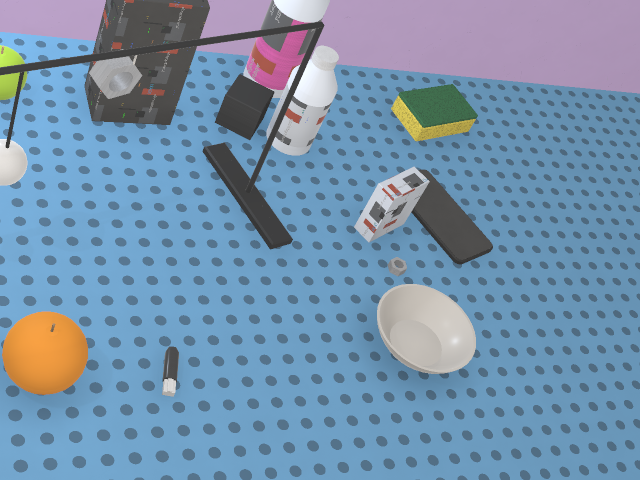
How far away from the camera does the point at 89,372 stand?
3.475ft

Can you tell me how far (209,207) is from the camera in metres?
1.259

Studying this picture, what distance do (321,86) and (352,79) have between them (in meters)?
0.227

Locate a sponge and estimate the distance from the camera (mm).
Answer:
(434, 112), 1473 mm

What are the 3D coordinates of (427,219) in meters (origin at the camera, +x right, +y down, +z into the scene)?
(0.135, -0.026, 1.364)

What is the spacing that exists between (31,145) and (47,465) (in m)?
0.403

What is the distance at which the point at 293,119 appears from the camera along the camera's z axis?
132.5 centimetres

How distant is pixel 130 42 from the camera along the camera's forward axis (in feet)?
3.952

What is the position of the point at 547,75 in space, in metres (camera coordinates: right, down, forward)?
(0.453, -0.328, 2.163)

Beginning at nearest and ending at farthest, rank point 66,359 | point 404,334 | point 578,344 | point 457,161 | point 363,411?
point 66,359 → point 363,411 → point 404,334 → point 578,344 → point 457,161

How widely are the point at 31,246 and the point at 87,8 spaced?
2.357ft

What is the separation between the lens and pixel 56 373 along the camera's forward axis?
3.227ft

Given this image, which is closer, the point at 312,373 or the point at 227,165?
the point at 312,373

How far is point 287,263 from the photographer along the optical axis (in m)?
1.244

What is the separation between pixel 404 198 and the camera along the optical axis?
1.280 meters

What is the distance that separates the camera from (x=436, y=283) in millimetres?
1307

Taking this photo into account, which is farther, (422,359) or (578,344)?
(578,344)

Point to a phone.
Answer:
[449,223]

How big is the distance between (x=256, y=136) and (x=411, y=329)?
323 millimetres
